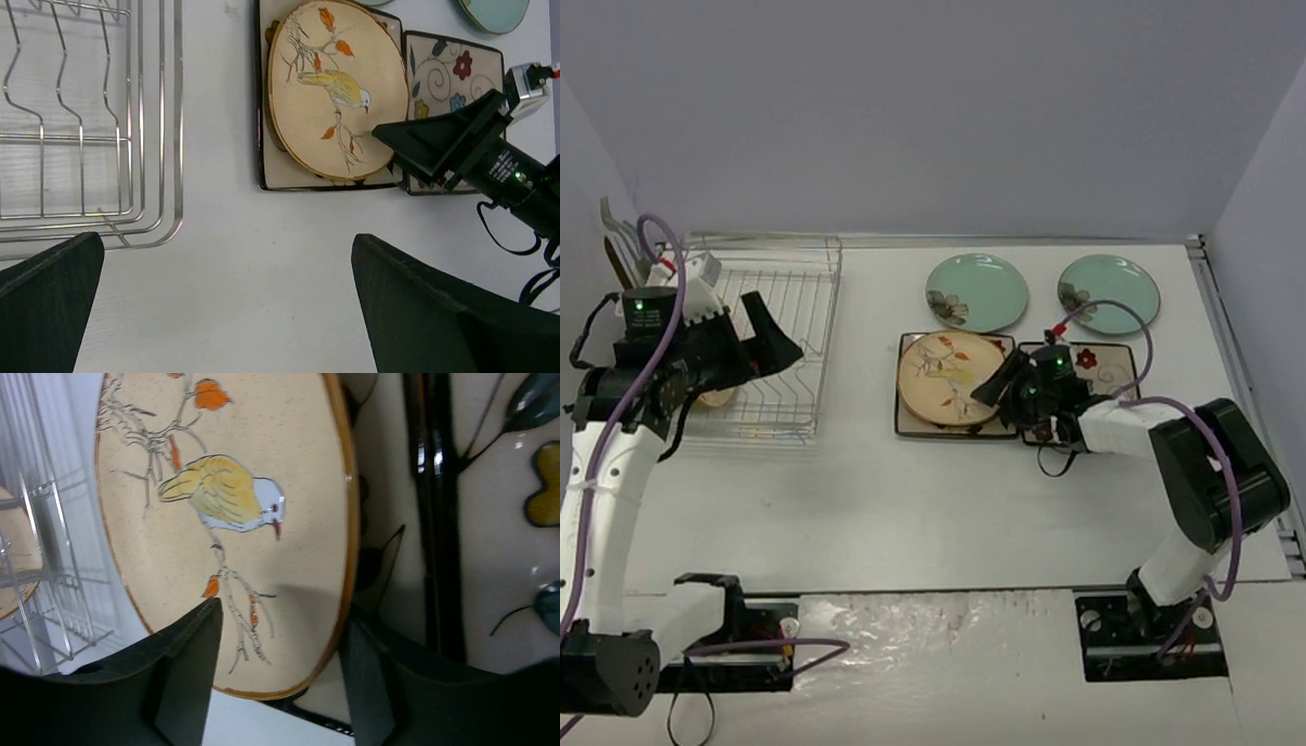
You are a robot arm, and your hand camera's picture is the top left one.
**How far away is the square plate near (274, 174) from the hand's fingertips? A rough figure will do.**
29 centimetres

